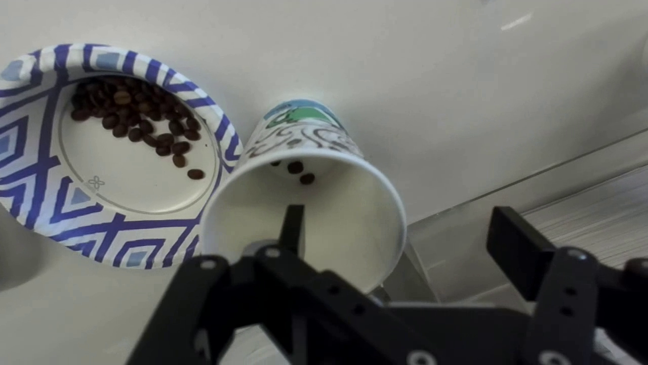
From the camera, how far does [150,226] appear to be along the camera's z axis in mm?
271

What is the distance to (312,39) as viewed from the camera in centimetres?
23.0

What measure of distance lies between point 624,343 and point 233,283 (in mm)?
119

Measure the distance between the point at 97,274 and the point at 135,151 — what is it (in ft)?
0.419

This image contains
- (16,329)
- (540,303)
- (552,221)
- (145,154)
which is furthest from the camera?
(16,329)

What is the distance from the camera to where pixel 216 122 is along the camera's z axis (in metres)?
0.213

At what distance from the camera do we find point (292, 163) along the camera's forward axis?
0.873 feet

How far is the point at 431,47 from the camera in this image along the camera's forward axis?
23.9cm

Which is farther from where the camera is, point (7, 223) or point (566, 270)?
point (7, 223)

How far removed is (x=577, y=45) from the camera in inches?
9.73

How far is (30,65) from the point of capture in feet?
0.619

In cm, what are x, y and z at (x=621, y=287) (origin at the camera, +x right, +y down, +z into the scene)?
(8.8, 3.1, 11.1)

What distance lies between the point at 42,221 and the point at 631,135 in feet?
1.400

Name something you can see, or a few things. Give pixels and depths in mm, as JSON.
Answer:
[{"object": "cup", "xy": [349, 216], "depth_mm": 225}, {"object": "bowl", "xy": [132, 172], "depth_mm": 262}]

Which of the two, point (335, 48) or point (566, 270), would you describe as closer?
point (566, 270)

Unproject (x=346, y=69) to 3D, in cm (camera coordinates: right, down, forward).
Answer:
(1.2, -7.4, 24.1)

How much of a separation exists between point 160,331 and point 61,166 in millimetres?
221

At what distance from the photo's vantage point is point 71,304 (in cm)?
32.6
